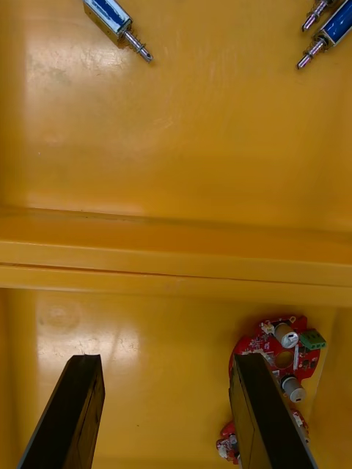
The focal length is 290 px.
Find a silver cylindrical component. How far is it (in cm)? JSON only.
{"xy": [286, 335], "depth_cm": 23.9}
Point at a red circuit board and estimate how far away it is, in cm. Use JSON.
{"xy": [301, 362], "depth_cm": 27.0}
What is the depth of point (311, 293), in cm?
18.4
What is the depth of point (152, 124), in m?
0.21
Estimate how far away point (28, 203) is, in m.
0.23
